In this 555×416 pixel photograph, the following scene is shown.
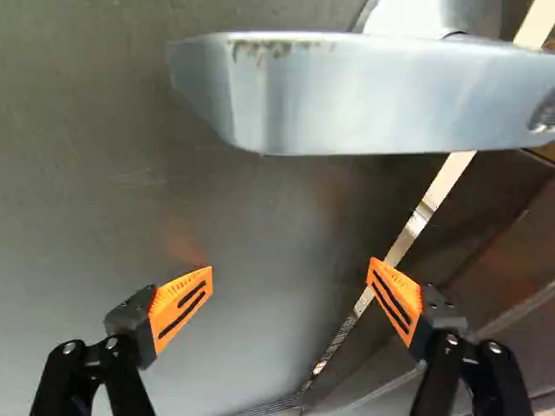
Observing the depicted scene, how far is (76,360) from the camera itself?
0.291 ft

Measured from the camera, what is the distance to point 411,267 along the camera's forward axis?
0.670ft

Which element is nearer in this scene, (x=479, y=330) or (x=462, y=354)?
(x=462, y=354)

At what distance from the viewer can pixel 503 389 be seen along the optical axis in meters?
0.079

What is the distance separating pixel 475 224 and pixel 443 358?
0.099 meters

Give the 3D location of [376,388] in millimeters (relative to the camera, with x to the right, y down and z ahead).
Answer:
(119, 224, 263)

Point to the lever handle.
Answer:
(372,95)

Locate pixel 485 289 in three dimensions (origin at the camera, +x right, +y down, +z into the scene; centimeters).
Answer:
(13.5, 4.9, 13.6)

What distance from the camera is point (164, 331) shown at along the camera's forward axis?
0.120 metres

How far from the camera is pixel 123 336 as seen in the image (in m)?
0.099

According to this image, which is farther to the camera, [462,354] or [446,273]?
[446,273]

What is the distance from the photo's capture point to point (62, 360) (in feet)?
0.292

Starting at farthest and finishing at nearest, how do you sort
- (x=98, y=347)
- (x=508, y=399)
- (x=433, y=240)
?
(x=433, y=240)
(x=98, y=347)
(x=508, y=399)

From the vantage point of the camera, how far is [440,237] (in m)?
0.172

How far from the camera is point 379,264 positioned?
161 millimetres

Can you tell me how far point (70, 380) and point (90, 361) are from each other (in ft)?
0.034

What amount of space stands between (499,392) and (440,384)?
0.023m

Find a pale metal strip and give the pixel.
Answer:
(416, 221)

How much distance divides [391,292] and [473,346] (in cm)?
4.8
